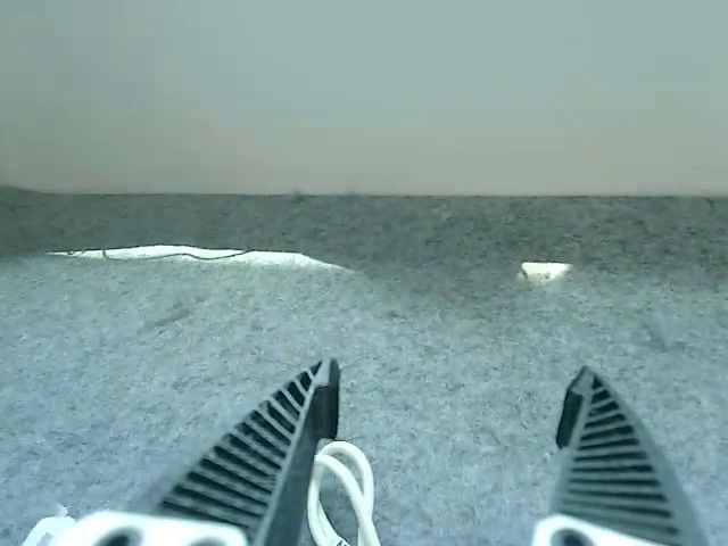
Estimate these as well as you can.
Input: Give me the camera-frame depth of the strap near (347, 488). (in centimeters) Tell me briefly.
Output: 24.9cm.
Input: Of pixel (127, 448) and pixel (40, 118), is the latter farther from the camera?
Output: yes
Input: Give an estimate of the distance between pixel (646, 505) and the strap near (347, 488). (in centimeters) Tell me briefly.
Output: I'd say 18.8cm.
